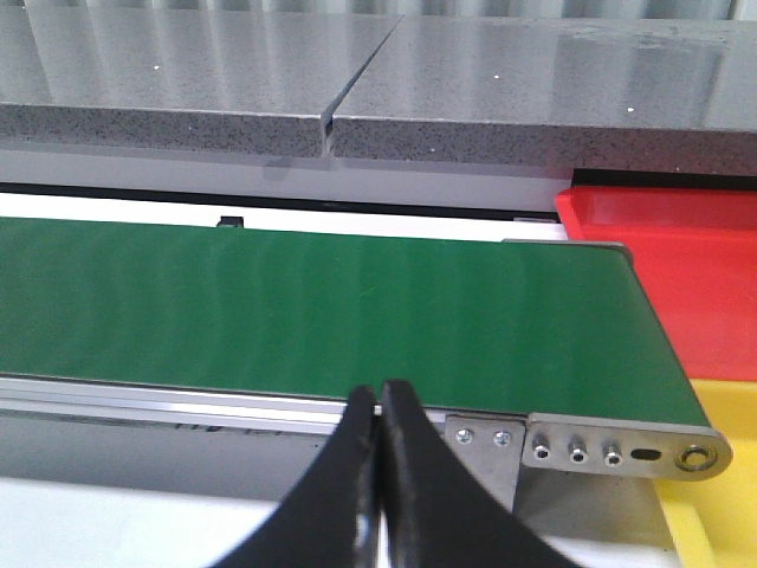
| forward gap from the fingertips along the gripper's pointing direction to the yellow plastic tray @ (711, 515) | 129 mm |
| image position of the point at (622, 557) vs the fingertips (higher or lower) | Lower |
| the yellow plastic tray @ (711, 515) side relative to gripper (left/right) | Right |
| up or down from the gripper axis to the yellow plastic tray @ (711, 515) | Down |
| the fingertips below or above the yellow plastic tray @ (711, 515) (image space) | Above |
